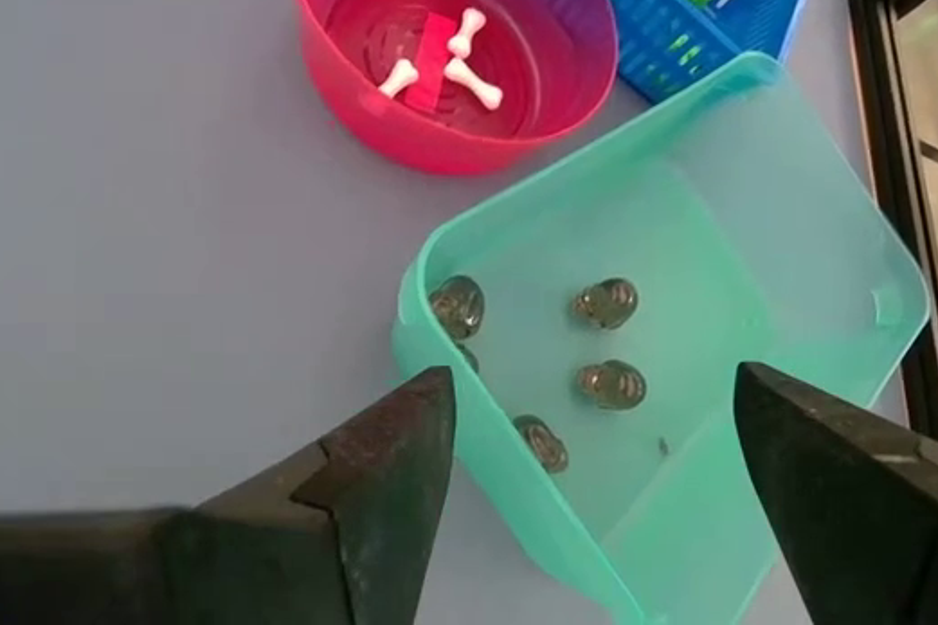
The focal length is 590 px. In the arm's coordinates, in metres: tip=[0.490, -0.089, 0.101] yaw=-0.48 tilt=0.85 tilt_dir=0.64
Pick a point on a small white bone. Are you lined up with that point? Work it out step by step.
Small white bone: at (458, 72)
Where the gripper would land, going straight down: (513, 429)
Gap right in the image ~ -0.005 m
Gap up in the image ~ 0.145 m
Image right, in the arm's axes = (cos(yaw), sin(yaw)) = (cos(-0.48), sin(-0.48)) = (0.887, -0.462)
Image up, in the arm's axes = (-sin(yaw), cos(yaw)) = (0.462, 0.887)
Move = gap right * image right + gap up * image up = -0.005 * (0.887, -0.462) + 0.145 * (0.462, 0.887) = (0.063, 0.131) m
Target = tip + move = (0.490, -0.089) + (0.063, 0.131) = (0.553, 0.042) m
Distance to move = sqrt(0.063**2 + 0.131**2) = 0.145 m
Lined up (within 0.02 m)? 0.145 >= 0.02, so no
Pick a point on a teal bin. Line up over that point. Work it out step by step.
Teal bin: at (710, 204)
Where the gripper would land, going straight down: (513, 429)
Gap right in the image ~ 0.126 m
Gap up in the image ~ 0.126 m
Image right, in the arm's axes = (cos(yaw), sin(yaw)) = (cos(-0.48), sin(-0.48)) = (0.887, -0.462)
Image up, in the arm's axes = (-sin(yaw), cos(yaw)) = (0.462, 0.887)
Move = gap right * image right + gap up * image up = 0.126 * (0.887, -0.462) + 0.126 * (0.462, 0.887) = (0.170, 0.054) m
Target = tip + move = (0.490, -0.089) + (0.170, 0.054) = (0.660, -0.035) m
Distance to move = sqrt(0.170**2 + 0.054**2) = 0.178 m
Lined up to begin with (within 0.02 m)? 0.178 >= 0.02, so no
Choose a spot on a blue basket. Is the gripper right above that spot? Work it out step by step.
Blue basket: at (683, 38)
Where the gripper would land, going straight down: (513, 429)
Gap right in the image ~ 0.079 m
Gap up in the image ~ 0.169 m
Image right, in the arm's axes = (cos(yaw), sin(yaw)) = (cos(-0.48), sin(-0.48)) = (0.887, -0.462)
Image up, in the arm's axes = (-sin(yaw), cos(yaw)) = (0.462, 0.887)
Move = gap right * image right + gap up * image up = 0.079 * (0.887, -0.462) + 0.169 * (0.462, 0.887) = (0.148, 0.113) m
Target = tip + move = (0.490, -0.089) + (0.148, 0.113) = (0.638, 0.024) m
Distance to move = sqrt(0.148**2 + 0.113**2) = 0.186 m
Lined up (within 0.02 m)? 0.186 >= 0.02, so no
